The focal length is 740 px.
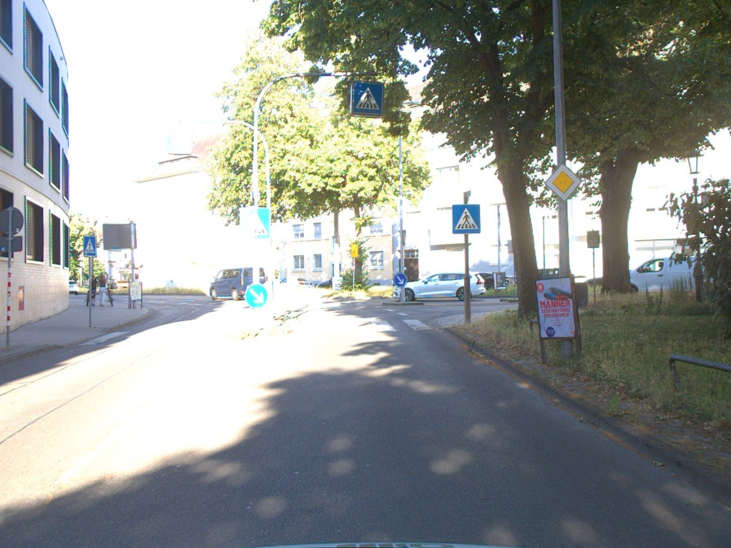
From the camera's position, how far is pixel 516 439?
7060 mm

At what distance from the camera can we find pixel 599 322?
1465 cm

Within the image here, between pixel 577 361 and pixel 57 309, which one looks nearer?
pixel 577 361

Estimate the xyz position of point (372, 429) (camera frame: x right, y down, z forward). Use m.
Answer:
(0.07, 1.46, 7.26)

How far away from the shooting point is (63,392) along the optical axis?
32.3ft

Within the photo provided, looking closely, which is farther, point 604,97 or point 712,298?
point 604,97

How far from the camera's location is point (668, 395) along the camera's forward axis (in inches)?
300

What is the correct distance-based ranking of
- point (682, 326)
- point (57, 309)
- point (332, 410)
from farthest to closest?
point (57, 309)
point (682, 326)
point (332, 410)

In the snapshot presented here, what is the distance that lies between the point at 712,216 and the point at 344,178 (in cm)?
3262

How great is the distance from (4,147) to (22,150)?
1.26 m

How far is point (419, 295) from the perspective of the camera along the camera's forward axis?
37.7m

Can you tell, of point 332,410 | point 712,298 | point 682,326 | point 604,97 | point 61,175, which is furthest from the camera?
point 61,175

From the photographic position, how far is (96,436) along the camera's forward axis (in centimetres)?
696

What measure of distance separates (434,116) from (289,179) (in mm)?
30460

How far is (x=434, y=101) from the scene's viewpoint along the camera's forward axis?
16622 millimetres

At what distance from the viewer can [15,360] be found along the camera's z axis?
582 inches

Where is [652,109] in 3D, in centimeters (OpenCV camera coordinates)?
(620, -339, 1600)

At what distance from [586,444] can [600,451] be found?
0.27m

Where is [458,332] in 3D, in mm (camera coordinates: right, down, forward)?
(2126, 1279, 16960)

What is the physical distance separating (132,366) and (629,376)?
8000mm

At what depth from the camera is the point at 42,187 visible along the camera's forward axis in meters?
26.2

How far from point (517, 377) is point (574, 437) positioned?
12.6ft

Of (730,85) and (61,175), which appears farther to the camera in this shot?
(61,175)
